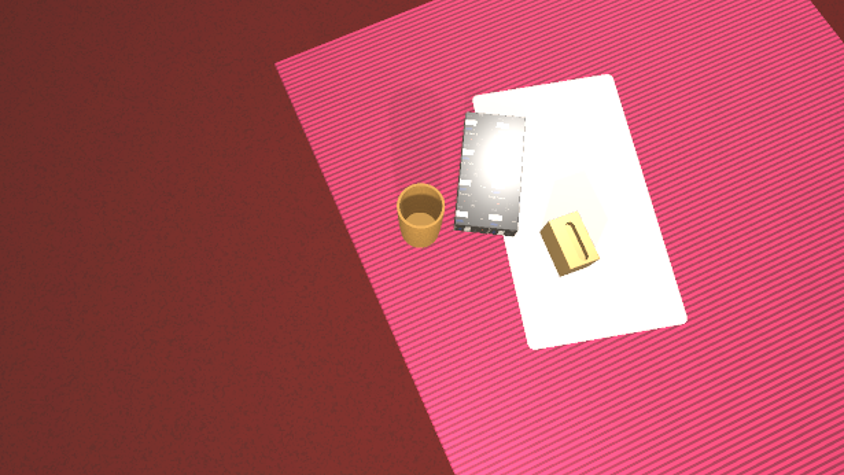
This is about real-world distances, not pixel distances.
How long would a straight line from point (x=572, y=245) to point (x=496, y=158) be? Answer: Around 18.9 cm.
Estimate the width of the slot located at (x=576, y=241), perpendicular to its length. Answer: Around 1.5 cm.
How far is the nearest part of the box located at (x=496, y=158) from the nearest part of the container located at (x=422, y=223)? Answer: Around 2.1 cm.
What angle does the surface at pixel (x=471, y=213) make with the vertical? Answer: Around 90°.
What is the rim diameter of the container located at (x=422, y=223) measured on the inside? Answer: Around 6.2 cm.
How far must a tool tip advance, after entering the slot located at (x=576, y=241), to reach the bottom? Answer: Around 1.3 cm.
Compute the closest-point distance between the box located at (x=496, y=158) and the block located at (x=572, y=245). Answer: Around 4.1 cm.
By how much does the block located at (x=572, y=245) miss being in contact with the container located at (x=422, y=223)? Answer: Around 16.3 cm.
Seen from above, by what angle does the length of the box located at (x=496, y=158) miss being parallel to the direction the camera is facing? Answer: Around 4°.
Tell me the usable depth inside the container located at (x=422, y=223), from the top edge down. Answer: Around 10.6 cm.
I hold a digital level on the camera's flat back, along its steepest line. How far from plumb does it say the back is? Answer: Around 73°.
